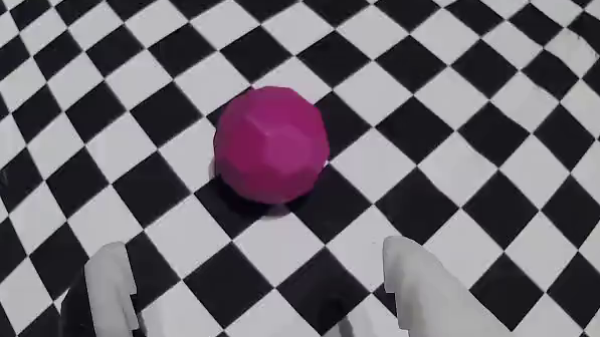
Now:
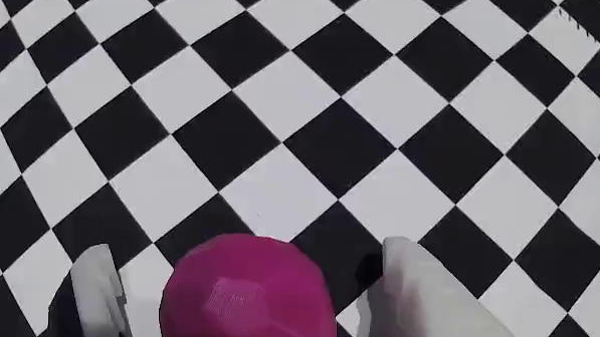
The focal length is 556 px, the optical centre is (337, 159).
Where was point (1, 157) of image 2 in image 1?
[85, 71]
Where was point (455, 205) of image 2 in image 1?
[413, 95]
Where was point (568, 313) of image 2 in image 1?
[498, 169]
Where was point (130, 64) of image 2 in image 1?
[187, 10]
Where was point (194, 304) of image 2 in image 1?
[241, 119]
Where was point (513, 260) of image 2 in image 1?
[454, 130]
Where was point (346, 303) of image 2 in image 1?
[337, 152]
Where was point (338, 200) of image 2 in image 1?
[332, 90]
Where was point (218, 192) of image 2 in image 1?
[251, 85]
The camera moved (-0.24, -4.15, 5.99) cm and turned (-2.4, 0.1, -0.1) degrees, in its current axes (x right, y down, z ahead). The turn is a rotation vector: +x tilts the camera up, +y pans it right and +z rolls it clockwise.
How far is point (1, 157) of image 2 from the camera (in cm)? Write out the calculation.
Match in image 1: (85, 71)
Lens distortion: too large to triangulate
Depth ~ 12.8 cm
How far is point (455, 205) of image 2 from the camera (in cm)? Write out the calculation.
Match in image 1: (413, 95)
Lens distortion: small
Corrected for the turn = (413, 95) rotated by (2.4, -0.1, 0.1) degrees = (413, 71)
Parallax in y = 71 - 205 = -134 px
Pixels from centre = 71 - 159 = -88 px
Depth = (focal length * move down - pixels from centre * move ahead) / parallax = (556 * (-4.15) - (-88) * 5.99) / (-134) = (-2307.4 - (-527.12)) / (-134) = -1780.28 / (-134) = 13.3 cm
